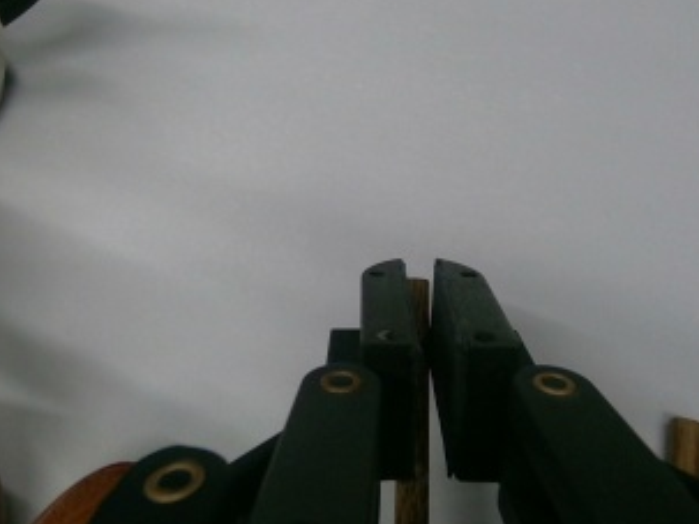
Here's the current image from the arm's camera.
What is the Euclidean distance between point column 686, row 425 and the brown spoon handle at column 411, row 508?
a) 0.074 meters b) 0.022 meters c) 0.033 meters d) 0.049 meters
a)
Need the closer of the brown spoon handle at column 411, row 508 and point column 665, row 176 to the camera.
a) the brown spoon handle at column 411, row 508 b) point column 665, row 176
a)
What's the depth of point column 349, row 148 in this frame?
a) 0.354 meters b) 0.169 meters
b)
Can you estimate how far point column 667, row 40 is from point column 663, row 12?
0.015 meters.
Could you estimate how far point column 686, row 425 is from the camera?
a) 0.111 meters b) 0.176 meters
a)
Figure out the depth difference between point column 663, row 12 and the closer point column 425, row 259
a) 0.022 meters b) 0.035 meters
b)
